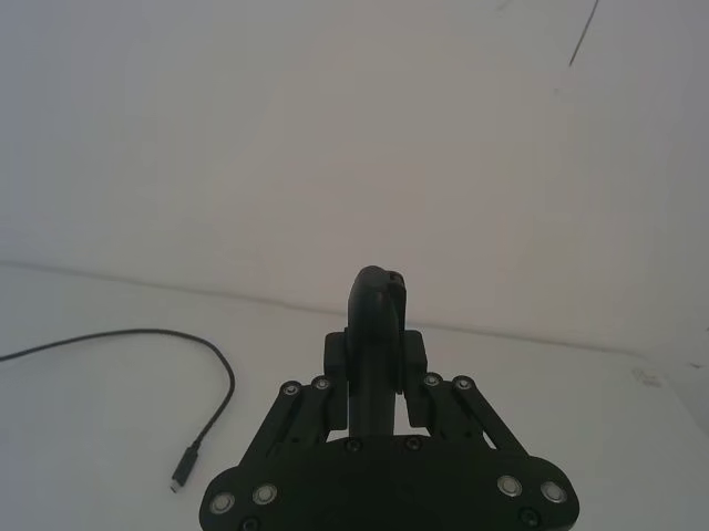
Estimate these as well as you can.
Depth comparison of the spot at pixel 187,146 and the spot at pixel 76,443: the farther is the spot at pixel 187,146.
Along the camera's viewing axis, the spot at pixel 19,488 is 321 mm out.
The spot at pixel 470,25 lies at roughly 387 mm from the camera.
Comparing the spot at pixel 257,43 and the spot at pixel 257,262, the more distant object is the spot at pixel 257,262.
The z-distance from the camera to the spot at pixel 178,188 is 494 mm.
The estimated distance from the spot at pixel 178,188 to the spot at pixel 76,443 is 274 mm.
